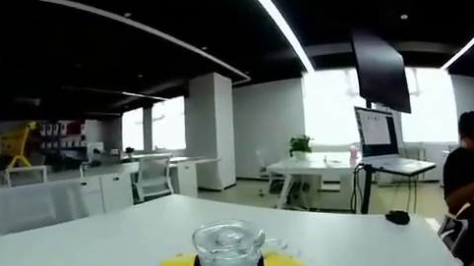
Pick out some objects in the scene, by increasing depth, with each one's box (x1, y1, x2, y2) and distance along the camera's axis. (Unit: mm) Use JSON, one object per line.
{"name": "black monitor", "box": [352, 30, 411, 113], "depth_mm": 680}
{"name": "silver laptop", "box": [355, 107, 435, 175], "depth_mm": 784}
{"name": "white desk", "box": [267, 152, 356, 209], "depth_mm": 2225}
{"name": "white office chair", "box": [135, 157, 174, 201], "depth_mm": 2531}
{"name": "green potted plant", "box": [290, 134, 312, 160], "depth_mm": 2758}

